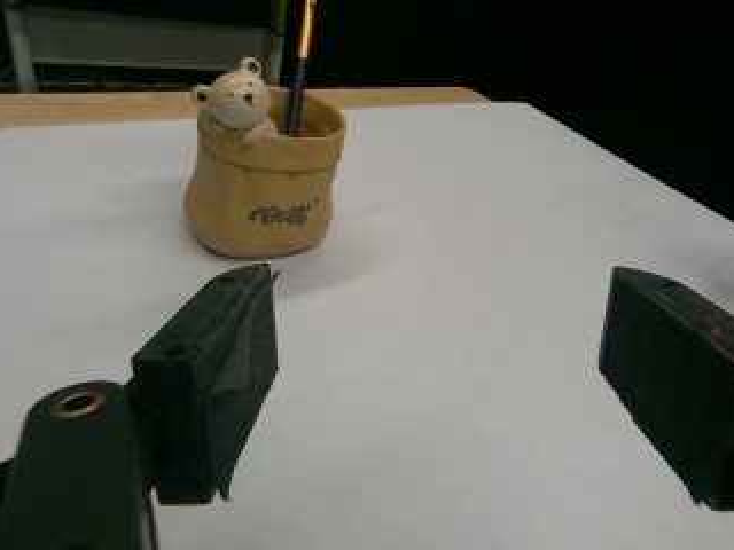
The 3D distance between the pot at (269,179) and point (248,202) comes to 1.7 centimetres.
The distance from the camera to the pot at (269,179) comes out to 25.9 centimetres.
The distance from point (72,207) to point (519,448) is 27.5 centimetres.
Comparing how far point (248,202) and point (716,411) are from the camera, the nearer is point (716,411).
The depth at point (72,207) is 29.1 centimetres.
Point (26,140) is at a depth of 33.3 centimetres.
